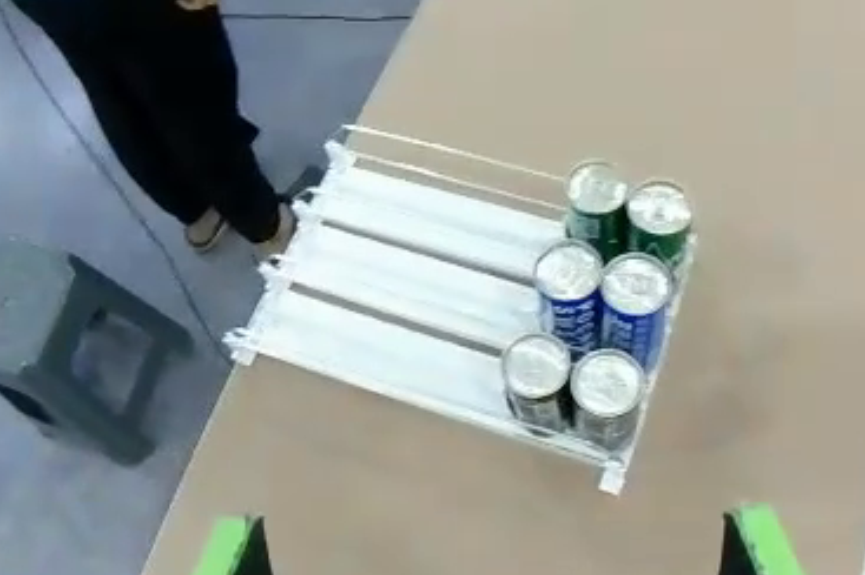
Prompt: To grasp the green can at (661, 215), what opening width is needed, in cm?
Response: Around 4.7 cm

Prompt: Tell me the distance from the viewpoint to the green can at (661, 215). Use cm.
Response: Around 64.6 cm

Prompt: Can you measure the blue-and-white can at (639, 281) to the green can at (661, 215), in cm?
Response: Around 6.0 cm

